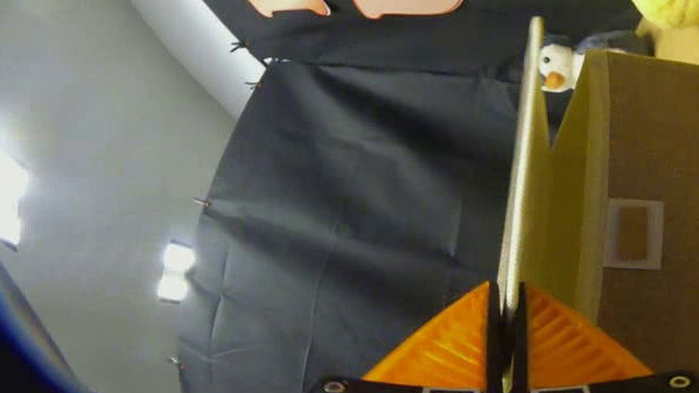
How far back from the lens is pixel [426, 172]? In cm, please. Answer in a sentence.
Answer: The depth of pixel [426, 172] is 103.4cm.
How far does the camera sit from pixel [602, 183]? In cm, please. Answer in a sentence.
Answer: The z-distance from the camera to pixel [602, 183] is 15.8cm.
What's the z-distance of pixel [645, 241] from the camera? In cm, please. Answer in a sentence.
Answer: The estimated depth of pixel [645, 241] from the camera is 14.3cm.
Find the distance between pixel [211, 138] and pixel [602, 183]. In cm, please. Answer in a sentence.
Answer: Pixel [211, 138] and pixel [602, 183] sit about 267.2cm from each other.
